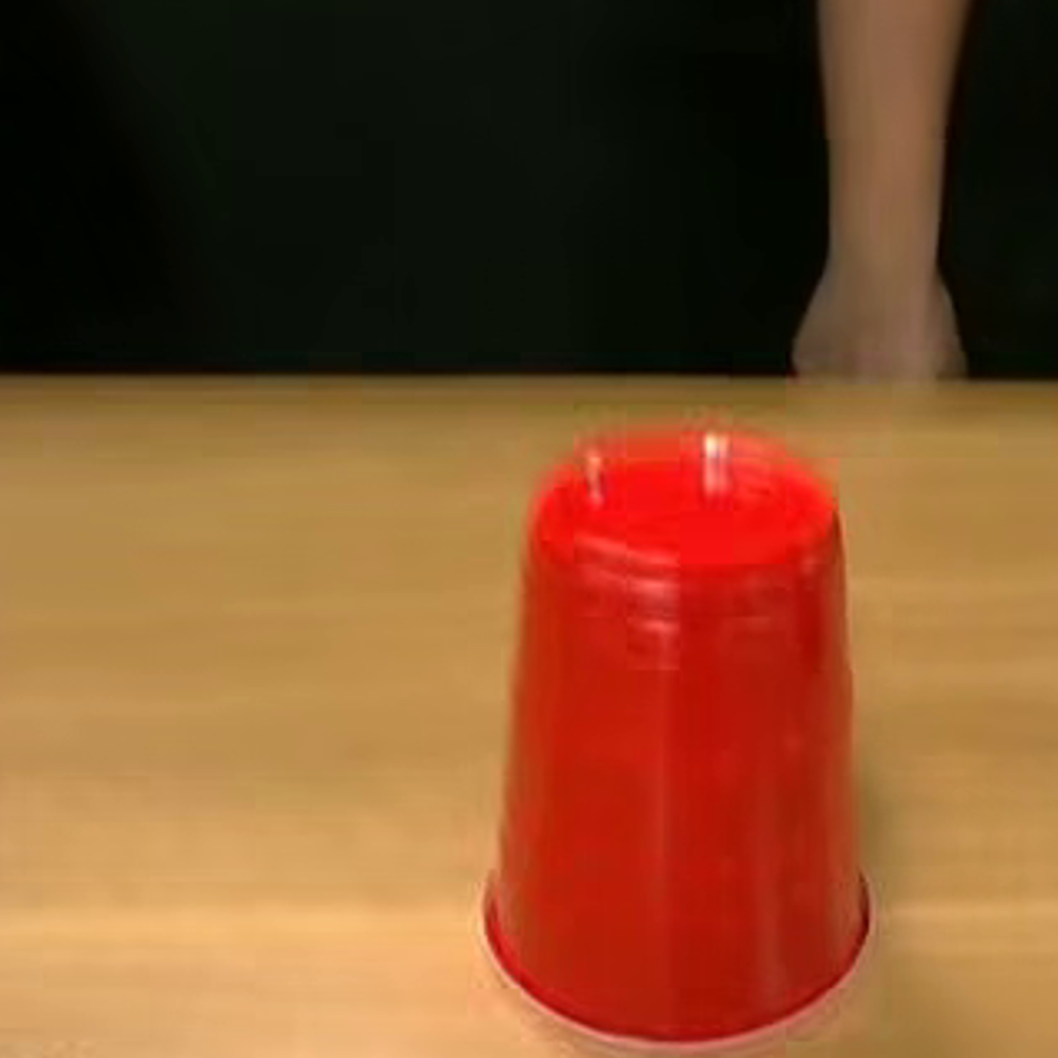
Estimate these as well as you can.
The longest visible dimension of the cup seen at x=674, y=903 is 13.1 centimeters.
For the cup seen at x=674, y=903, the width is 7.0 centimeters.
